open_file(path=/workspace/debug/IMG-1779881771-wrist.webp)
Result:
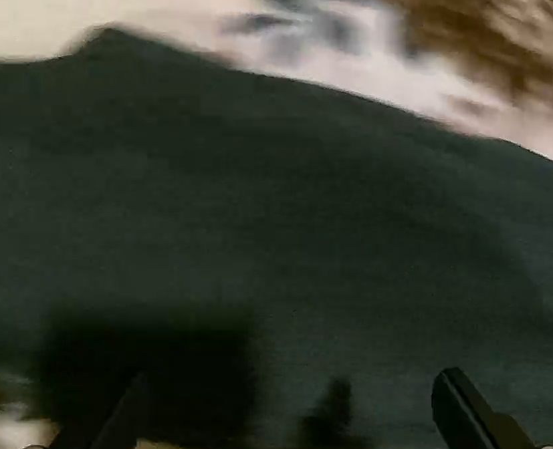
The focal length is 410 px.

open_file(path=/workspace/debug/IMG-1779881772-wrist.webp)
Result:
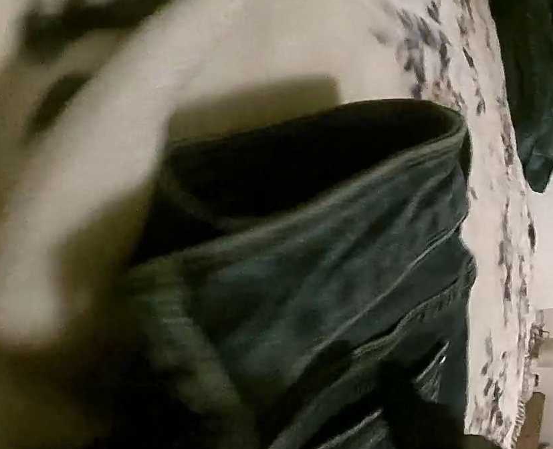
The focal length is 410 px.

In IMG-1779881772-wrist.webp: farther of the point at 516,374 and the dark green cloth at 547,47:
dark green cloth at 547,47
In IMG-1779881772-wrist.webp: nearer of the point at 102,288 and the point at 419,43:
point at 102,288
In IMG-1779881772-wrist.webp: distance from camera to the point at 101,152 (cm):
8
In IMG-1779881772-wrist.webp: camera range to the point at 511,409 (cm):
69
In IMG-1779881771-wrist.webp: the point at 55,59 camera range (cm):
18
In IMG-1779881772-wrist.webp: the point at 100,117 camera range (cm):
8
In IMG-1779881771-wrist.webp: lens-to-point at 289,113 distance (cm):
17
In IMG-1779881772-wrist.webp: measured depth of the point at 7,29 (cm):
7
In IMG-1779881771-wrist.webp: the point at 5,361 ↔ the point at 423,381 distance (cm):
19
